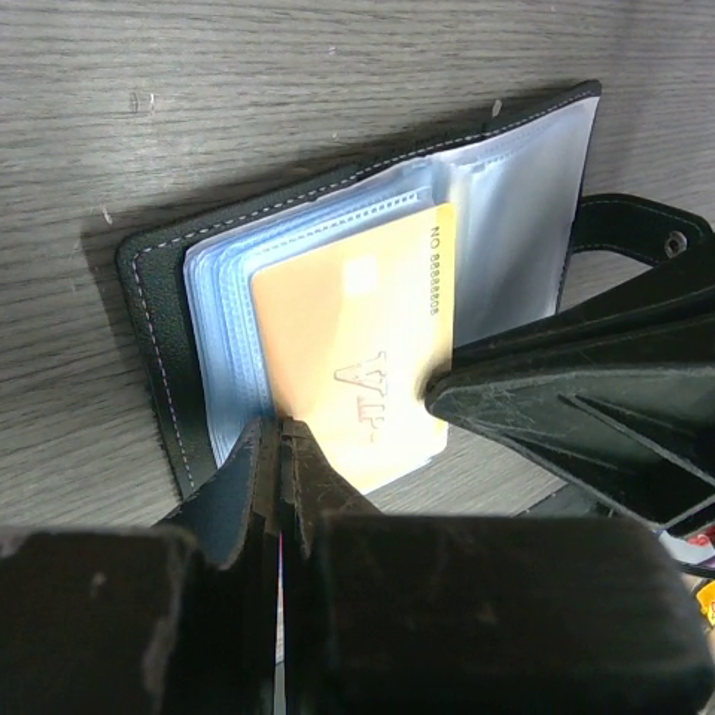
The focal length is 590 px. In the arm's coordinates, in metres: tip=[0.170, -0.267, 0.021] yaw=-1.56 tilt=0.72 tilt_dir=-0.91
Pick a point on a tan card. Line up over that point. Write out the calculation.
Tan card: pixel (356, 312)
Going straight down, the gripper lands at: (254, 413)
Offset right in the picture ≈ 0.019 m
Offset up in the picture ≈ 0.031 m
Picture right, in the arm's axes = (cos(yaw), sin(yaw)) = (cos(-1.56), sin(-1.56)) = (0.011, -1.000)
Picture up, in the arm's axes = (-sin(yaw), cos(yaw)) = (1.000, 0.011)
Move = offset right × picture right + offset up × picture up = 0.019 × (0.011, -1.000) + 0.031 × (1.000, 0.011) = (0.031, -0.019) m
Goal = tip + move = (0.170, -0.267) + (0.031, -0.019) = (0.201, -0.286) m
Length of the move = √(0.031² + (-0.019)²) = 0.036 m
Lined up before the move (within 0.02 m)? 0.036 ≥ 0.02, so no
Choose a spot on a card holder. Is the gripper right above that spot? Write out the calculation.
Card holder: pixel (151, 256)
Going straight down, the gripper lands at: (254, 413)
Offset right in the picture ≈ -0.027 m
Offset up in the picture ≈ 0.050 m
Picture right, in the arm's axes = (cos(yaw), sin(yaw)) = (cos(-1.56), sin(-1.56)) = (0.011, -1.000)
Picture up, in the arm's axes = (-sin(yaw), cos(yaw)) = (1.000, 0.011)
Move = offset right × picture right + offset up × picture up = -0.027 × (0.011, -1.000) + 0.050 × (1.000, 0.011) = (0.050, 0.028) m
Goal = tip + move = (0.170, -0.267) + (0.050, 0.028) = (0.220, -0.239) m
Length of the move = √(0.050² + 0.028²) = 0.057 m
Lined up (within 0.02 m)? 0.057 ≥ 0.02, so no
